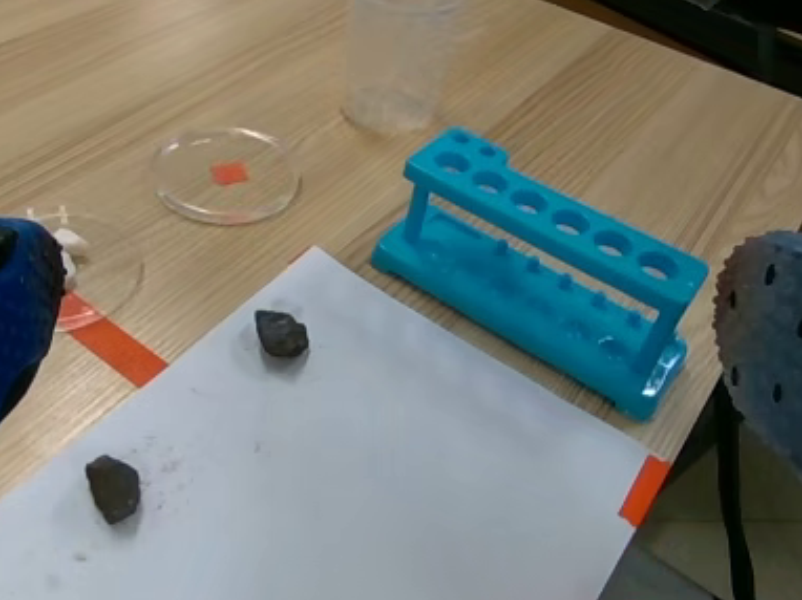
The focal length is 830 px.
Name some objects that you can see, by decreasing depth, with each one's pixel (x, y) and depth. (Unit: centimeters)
red toy block: [227, 173]; 51.8 cm
clear petri dish: [215, 175]; 51.5 cm
clear petri dish: [112, 269]; 44.6 cm
blue test tube rack: [609, 347]; 41.6 cm
black rock: [280, 334]; 40.1 cm
black rock: [114, 485]; 33.2 cm

